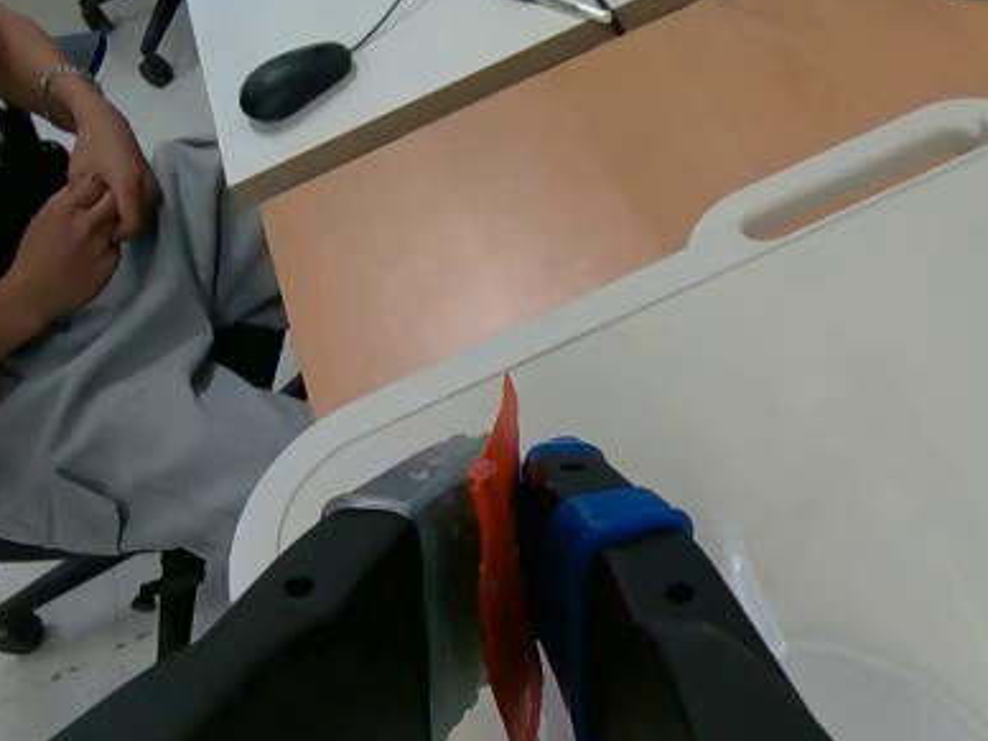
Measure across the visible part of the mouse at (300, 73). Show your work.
Real size ≈ 10.2 cm
Opposite edges: (243, 111), (341, 46)
Apparent size = √((341 - 243)² + (111 - 46)²) = 118 px
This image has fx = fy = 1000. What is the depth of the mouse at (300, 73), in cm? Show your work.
Distance from the camera = focal length × real size / apparent size = 1000 × 10.2 / 118 = 86.4 cm
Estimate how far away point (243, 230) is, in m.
1.075
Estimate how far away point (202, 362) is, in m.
1.014
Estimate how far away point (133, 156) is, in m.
1.013
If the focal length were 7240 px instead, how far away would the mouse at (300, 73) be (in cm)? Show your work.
Distance from the camera = focal length × real size / apparent size = 7240 × 10.2 / 118 = 625.8 cm
